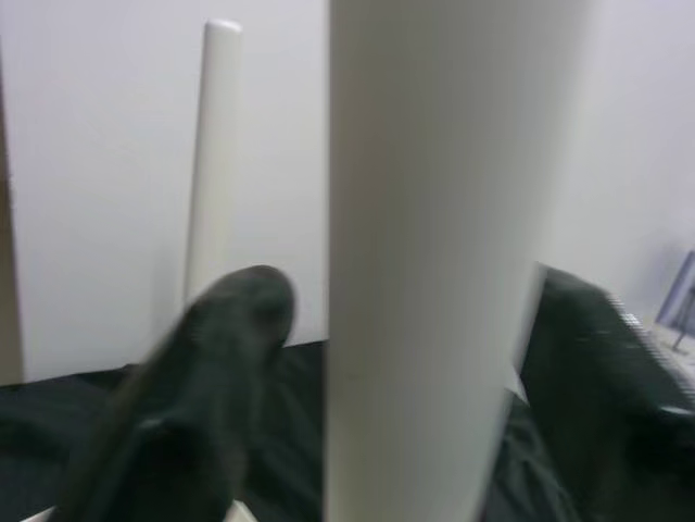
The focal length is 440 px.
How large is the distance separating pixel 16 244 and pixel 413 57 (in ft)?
1.612

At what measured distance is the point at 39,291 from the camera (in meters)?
0.437

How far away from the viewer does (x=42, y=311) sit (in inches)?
17.44

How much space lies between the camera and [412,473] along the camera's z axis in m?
0.071

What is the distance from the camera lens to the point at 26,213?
41.4 centimetres

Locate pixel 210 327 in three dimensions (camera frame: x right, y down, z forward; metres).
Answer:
(-0.022, 0.010, 0.069)

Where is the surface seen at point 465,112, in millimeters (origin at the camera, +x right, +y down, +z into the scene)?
(13, -17, 50)

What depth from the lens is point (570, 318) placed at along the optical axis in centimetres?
7.1

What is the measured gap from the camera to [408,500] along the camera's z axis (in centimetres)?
7.3

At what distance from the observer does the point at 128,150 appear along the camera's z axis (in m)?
0.435

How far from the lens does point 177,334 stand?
0.224ft

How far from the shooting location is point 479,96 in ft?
0.162

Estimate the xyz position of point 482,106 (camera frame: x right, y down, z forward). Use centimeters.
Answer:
(1.4, -1.7, 5.0)

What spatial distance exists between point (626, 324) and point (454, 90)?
44 millimetres
